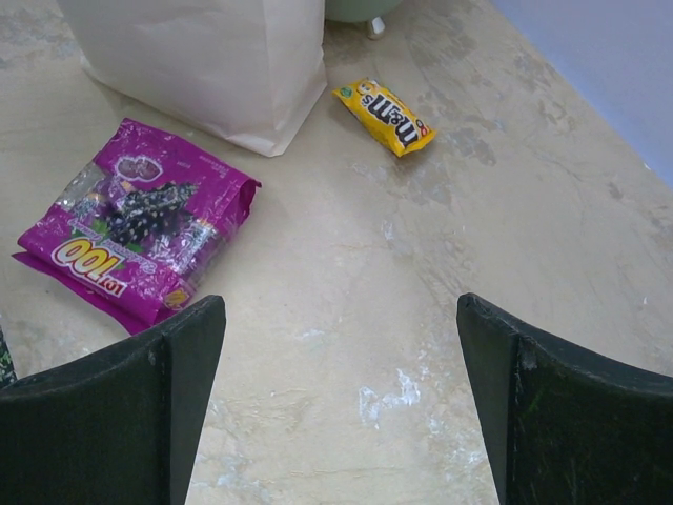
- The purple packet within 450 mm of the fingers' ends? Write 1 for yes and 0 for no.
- 1
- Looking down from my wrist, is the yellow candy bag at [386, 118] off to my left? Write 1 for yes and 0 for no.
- 0
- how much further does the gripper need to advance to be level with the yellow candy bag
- Something like 324 mm.
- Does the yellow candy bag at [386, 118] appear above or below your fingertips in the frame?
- In the frame, the yellow candy bag at [386, 118] is above the fingertips.
